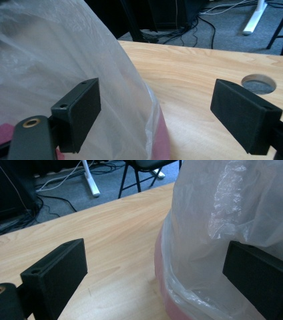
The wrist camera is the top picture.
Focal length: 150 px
depth reading for the point at (x=182, y=48) ... 41.5 cm
the point at (x=232, y=8) depth from viewpoint ... 156.8 cm
depth of the point at (x=246, y=57) ... 31.5 cm
the point at (x=275, y=99) camera distance ... 23.6 cm
